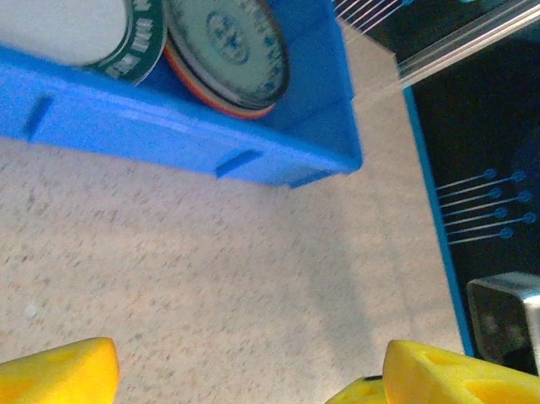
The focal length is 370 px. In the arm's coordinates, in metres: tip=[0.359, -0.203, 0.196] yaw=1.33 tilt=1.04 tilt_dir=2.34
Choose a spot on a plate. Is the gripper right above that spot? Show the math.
Plate: at (114, 38)
Spot straight below the gripper: (49, 356)
Gap right in the image ~ -0.004 m
Gap up in the image ~ 0.227 m
Image right, in the arm's axes = (cos(yaw), sin(yaw)) = (cos(1.33), sin(1.33)) = (0.238, 0.971)
Image up, in the arm's axes = (-sin(yaw), cos(yaw)) = (-0.971, 0.238)
Move = gap right * image right + gap up * image up = -0.004 * (0.238, 0.971) + 0.227 * (-0.971, 0.238) = (-0.221, 0.050) m
Goal = tip + move = (0.359, -0.203) + (-0.221, 0.050) = (0.138, -0.153) m
Distance to move = sqrt((-0.221)**2 + 0.050**2) = 0.227 m
Lined up (within 0.02 m)? 0.227 >= 0.02, so no
